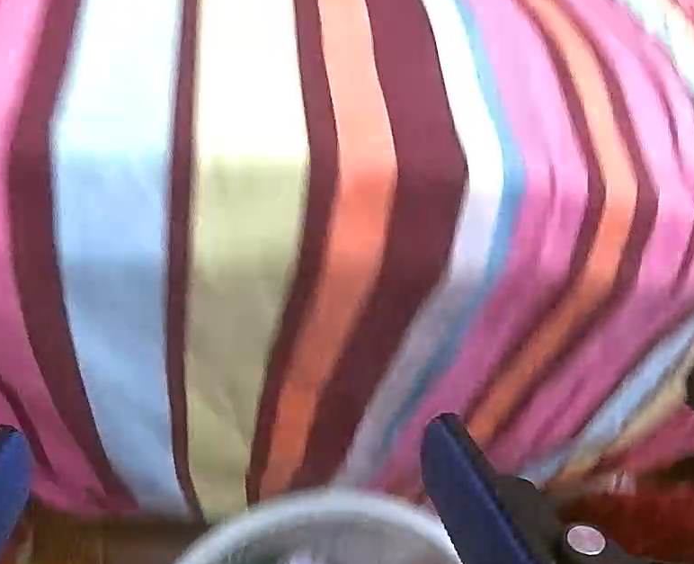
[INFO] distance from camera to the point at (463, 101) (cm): 17
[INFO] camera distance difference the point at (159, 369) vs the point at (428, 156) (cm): 3
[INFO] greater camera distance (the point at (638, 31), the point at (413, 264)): point at (638, 31)
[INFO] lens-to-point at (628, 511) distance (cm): 42
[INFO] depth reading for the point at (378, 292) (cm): 18
